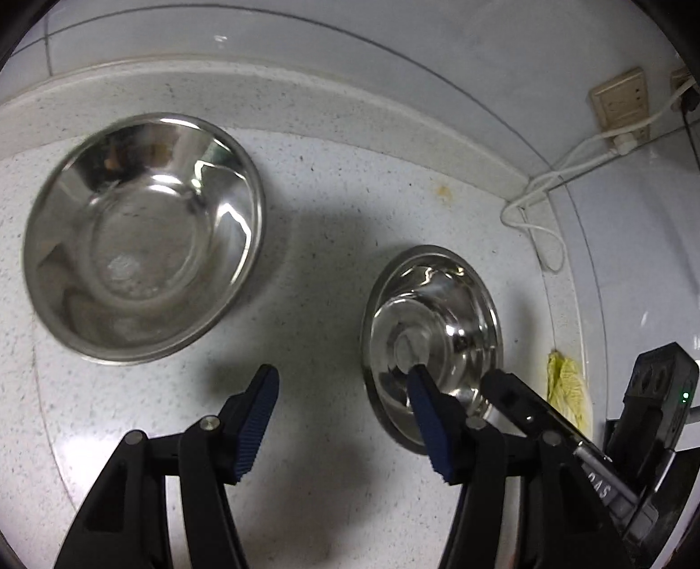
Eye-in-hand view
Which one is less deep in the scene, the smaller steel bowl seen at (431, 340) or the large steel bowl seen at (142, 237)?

The large steel bowl, I think.

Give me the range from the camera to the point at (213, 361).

113 mm.

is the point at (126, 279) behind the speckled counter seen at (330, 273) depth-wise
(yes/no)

no

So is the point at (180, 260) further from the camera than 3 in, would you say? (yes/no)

yes

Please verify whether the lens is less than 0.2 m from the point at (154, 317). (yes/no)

yes

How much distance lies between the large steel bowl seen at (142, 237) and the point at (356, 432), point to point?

Around 155 mm.

